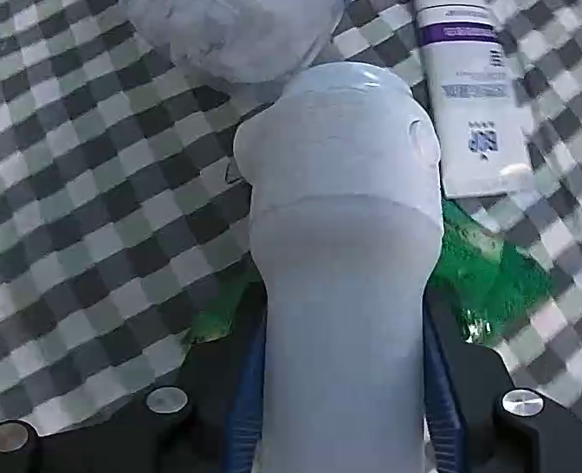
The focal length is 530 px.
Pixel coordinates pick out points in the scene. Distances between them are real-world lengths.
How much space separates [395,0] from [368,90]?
0.274 ft

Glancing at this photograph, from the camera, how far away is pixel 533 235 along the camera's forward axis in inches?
6.28

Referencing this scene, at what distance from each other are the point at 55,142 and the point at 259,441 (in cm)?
11.7

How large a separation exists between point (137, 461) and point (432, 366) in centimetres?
5.4

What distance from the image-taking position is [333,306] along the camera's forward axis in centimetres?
9.9

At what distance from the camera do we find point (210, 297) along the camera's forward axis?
15.3 centimetres

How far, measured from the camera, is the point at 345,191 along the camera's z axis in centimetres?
10.1

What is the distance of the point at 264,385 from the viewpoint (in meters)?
0.103

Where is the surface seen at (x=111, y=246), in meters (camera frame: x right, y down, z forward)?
(-0.054, 0.004, 0.155)

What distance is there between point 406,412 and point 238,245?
7.8cm

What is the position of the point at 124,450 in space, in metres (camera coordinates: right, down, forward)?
(-0.025, 0.032, 0.072)

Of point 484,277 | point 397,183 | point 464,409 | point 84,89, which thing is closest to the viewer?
point 464,409

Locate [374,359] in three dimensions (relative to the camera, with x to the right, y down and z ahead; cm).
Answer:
(1.5, 2.3, 9.7)

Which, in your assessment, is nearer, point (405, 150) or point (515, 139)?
point (405, 150)

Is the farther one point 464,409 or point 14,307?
point 14,307

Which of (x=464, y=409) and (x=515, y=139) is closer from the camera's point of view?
(x=464, y=409)

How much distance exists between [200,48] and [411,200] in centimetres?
7.0

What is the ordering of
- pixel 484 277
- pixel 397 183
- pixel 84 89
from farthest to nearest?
pixel 84 89, pixel 484 277, pixel 397 183

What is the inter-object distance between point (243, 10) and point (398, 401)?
94 mm

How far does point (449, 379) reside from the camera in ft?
0.288

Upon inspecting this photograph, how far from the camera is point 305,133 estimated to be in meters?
0.110

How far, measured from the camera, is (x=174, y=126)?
0.165m

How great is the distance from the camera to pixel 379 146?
0.350 ft
